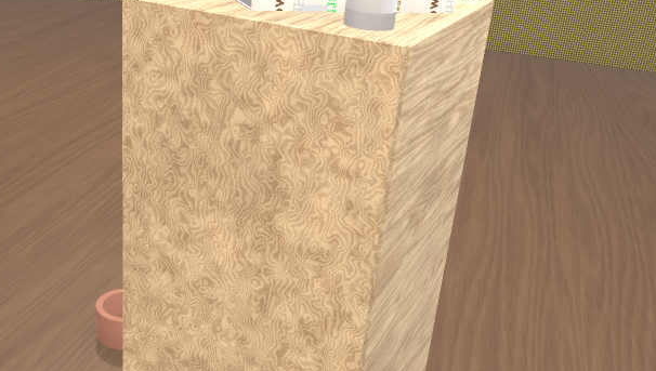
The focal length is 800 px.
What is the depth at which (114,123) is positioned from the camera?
6.666 ft

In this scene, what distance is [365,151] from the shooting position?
0.699 metres

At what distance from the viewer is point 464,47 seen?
2.796ft

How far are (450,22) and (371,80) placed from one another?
15.0cm

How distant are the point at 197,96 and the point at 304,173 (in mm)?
126

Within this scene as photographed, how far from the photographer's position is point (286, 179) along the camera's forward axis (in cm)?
73.9

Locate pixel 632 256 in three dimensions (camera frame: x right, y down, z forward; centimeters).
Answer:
(59.8, 14.1, 160.8)

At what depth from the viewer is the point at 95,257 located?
4.501ft

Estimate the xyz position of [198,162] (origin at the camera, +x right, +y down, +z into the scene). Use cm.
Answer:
(-12.6, -2.2, 77.1)

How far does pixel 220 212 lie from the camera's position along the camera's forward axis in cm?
78.0

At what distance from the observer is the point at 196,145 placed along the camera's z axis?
0.766m

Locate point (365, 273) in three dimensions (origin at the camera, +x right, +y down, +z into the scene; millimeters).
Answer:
(34, 81, 738)

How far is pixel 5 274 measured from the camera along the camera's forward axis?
4.227 feet

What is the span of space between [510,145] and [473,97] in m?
1.259

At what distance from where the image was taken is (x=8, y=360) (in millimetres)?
1077

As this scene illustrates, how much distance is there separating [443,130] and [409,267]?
0.151m
